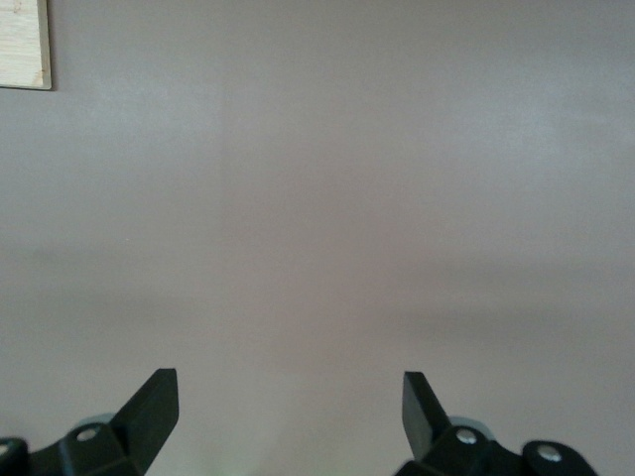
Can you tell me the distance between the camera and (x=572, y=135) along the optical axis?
0.521 meters

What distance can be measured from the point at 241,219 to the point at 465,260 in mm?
330

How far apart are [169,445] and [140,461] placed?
23.68 inches

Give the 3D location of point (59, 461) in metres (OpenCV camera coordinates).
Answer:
(-0.068, 0.058, 0.099)

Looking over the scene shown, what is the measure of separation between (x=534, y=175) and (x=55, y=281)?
71.7 centimetres

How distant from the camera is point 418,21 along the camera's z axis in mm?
498

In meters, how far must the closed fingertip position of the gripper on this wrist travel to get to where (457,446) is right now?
0.080

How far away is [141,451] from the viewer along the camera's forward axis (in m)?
0.120

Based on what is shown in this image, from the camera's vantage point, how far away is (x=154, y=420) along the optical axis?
12.8cm

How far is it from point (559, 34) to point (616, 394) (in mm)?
539

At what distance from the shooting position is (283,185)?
542 mm

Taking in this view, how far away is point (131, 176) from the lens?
0.544 metres

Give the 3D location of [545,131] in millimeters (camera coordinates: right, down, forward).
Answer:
(308, -148, 521)

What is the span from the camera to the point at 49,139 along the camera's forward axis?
1.760 ft

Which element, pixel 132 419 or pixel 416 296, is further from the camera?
pixel 416 296

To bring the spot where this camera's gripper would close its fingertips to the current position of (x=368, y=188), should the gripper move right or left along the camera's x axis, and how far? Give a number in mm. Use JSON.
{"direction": "right", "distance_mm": 79}

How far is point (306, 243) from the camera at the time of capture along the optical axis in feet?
1.827

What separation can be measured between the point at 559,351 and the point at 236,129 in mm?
580

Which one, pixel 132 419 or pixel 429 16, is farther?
pixel 429 16

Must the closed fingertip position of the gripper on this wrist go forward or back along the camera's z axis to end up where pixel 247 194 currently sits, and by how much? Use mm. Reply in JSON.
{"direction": "forward", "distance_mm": 382}

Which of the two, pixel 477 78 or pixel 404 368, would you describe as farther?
pixel 404 368

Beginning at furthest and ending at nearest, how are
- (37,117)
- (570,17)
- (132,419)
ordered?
(37,117)
(570,17)
(132,419)

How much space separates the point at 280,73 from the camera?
514 millimetres

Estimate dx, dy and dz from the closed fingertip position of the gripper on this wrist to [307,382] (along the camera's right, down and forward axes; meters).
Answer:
(-0.009, 0.163, 0.434)

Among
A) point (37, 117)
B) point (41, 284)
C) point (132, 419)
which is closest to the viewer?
point (132, 419)

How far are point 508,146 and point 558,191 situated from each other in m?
0.098

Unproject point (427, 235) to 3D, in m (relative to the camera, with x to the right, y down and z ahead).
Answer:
(0.154, -0.006, 0.551)
